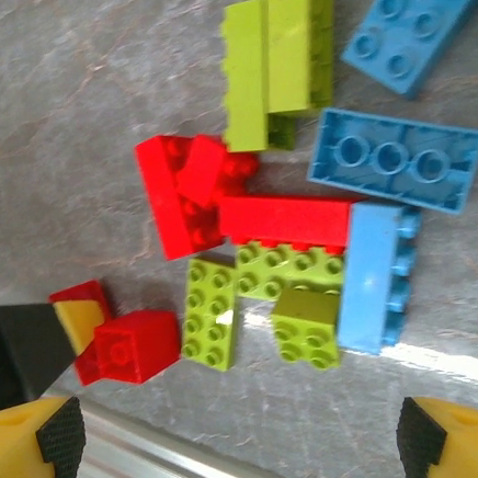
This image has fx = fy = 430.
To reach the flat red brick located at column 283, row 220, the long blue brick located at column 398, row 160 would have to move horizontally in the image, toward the left.
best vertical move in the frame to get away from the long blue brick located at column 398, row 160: down
